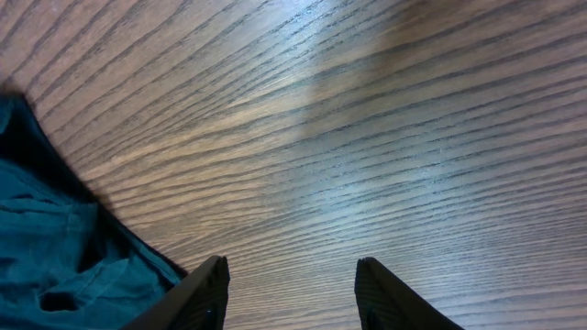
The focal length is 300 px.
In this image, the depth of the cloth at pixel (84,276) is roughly 248 millimetres.
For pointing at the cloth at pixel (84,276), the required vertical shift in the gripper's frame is down.
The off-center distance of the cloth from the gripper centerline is 174 millimetres to the left.
